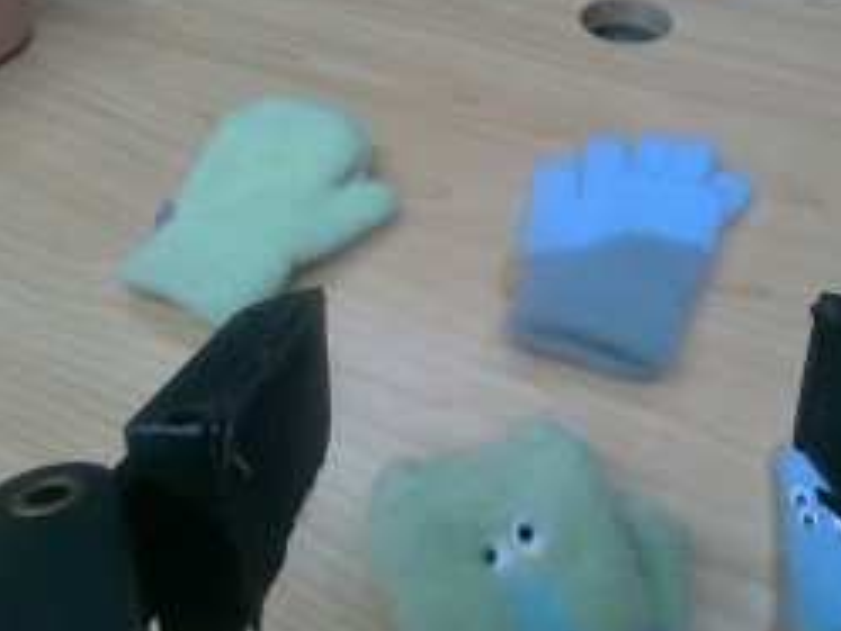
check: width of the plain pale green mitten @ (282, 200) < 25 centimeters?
Yes.
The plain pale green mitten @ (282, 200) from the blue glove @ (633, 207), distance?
Around 13.6 centimeters.
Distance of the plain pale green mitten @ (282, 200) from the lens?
It's 28.1 centimeters away.
